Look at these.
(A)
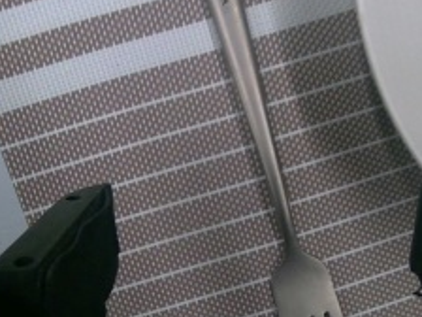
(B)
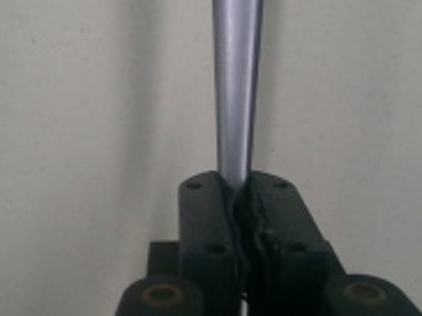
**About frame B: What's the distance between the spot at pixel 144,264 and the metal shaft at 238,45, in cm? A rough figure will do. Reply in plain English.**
8 cm

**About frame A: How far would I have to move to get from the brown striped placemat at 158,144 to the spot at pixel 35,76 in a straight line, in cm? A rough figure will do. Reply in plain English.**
5 cm

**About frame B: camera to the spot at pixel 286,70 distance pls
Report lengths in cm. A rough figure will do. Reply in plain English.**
That's 14 cm.

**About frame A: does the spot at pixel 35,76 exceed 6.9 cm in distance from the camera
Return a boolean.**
True

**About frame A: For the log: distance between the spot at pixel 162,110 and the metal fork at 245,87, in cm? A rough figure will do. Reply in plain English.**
Around 3 cm.

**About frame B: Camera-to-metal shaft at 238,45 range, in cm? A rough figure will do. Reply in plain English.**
I'd estimate 9 cm.

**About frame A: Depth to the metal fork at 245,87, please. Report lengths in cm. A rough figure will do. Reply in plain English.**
Close to 15 cm.

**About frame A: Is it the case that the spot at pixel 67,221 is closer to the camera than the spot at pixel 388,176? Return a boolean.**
True

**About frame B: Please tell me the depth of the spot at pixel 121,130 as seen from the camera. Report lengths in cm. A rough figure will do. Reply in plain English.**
The depth is 14 cm.

